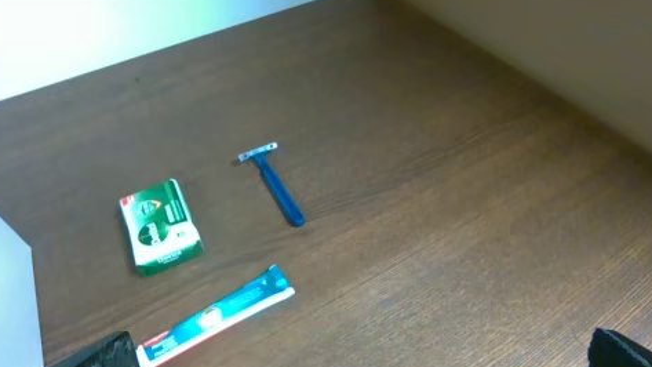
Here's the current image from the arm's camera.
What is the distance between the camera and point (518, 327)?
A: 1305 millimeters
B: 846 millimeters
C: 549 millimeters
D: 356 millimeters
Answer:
D
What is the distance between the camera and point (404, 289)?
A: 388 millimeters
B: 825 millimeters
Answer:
A
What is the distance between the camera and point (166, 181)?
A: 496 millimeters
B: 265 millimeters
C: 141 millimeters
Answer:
A
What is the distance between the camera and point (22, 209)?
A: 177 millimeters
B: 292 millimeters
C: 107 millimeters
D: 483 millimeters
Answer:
D
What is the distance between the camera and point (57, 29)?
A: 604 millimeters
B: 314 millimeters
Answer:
A
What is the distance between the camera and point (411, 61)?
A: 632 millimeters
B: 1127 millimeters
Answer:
A
